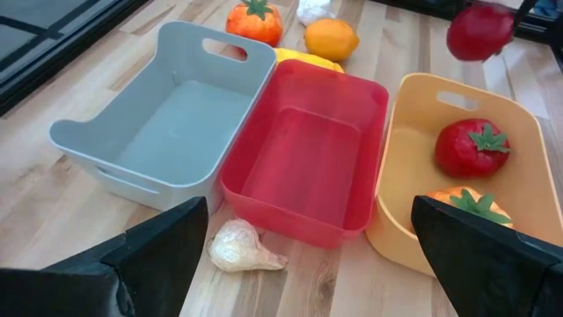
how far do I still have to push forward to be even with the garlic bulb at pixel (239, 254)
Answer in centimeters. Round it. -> About 9 cm.
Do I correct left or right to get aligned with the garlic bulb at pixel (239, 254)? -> Left.
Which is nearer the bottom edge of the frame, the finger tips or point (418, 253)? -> Point (418, 253).
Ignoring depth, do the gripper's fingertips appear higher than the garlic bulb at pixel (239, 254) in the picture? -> Yes.
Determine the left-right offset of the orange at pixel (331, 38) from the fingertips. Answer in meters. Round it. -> Right by 0.05 m.
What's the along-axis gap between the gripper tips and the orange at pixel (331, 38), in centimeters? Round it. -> About 34 cm.
